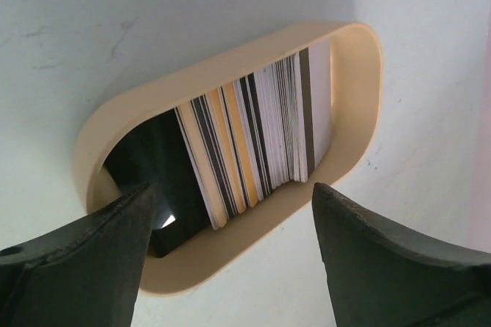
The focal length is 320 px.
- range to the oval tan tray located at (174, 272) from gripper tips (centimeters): 5.7
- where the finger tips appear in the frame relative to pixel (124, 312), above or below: above
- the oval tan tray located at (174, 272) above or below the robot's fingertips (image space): below
